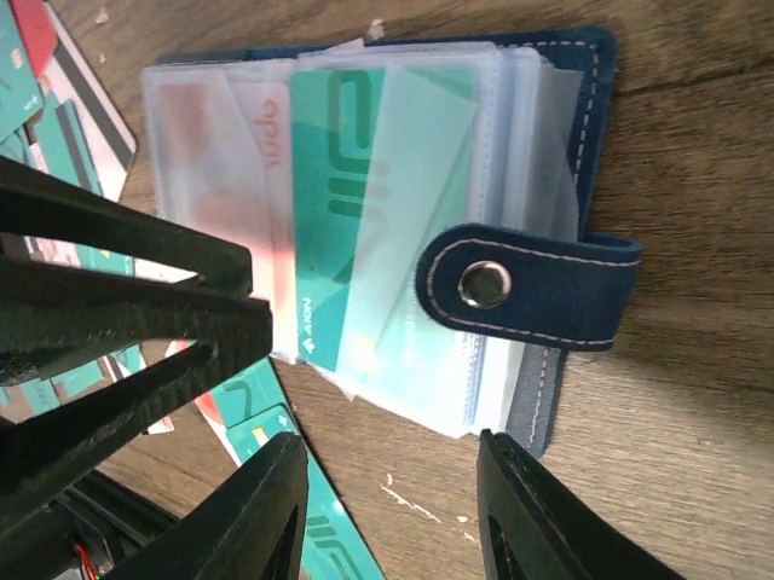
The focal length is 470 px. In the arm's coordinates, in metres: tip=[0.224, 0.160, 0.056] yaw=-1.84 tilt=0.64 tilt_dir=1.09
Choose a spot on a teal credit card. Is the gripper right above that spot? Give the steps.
Teal credit card: pixel (382, 135)
Spot straight below the gripper: (469, 391)
Error right in the picture ≈ -0.025 m
Error up in the picture ≈ 0.063 m
Picture right, in the arm's axes = (cos(yaw), sin(yaw)) = (cos(-1.84), sin(-1.84)) = (-0.266, -0.964)
Picture up, in the arm's axes = (-sin(yaw), cos(yaw)) = (0.964, -0.266)
Move = error right × picture right + error up × picture up = -0.025 × (-0.266, -0.964) + 0.063 × (0.964, -0.266) = (0.067, 0.007) m
New position = tip + move = (0.224, 0.160) + (0.067, 0.007) = (0.291, 0.167) m
Length of the move = √(0.067² + 0.007²) = 0.067 m
Lined up (within 0.02 m)? 0.067 ≥ 0.02, so no
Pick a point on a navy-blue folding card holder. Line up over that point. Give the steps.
Navy-blue folding card holder: pixel (562, 305)
Spot straight below the gripper: (469, 391)
Error right in the picture ≈ 0.023 m
Error up in the picture ≈ 0.032 m
Picture right, in the arm's axes = (cos(yaw), sin(yaw)) = (cos(-1.84), sin(-1.84)) = (-0.266, -0.964)
Picture up, in the arm's axes = (-sin(yaw), cos(yaw)) = (0.964, -0.266)
Move = error right × picture right + error up × picture up = 0.023 × (-0.266, -0.964) + 0.032 × (0.964, -0.266) = (0.025, -0.031) m
New position = tip + move = (0.224, 0.160) + (0.025, -0.031) = (0.249, 0.129) m
Length of the move = √(0.025² + (-0.031)²) = 0.040 m
Lined up already (within 0.02 m)? 0.040 ≥ 0.02, so no
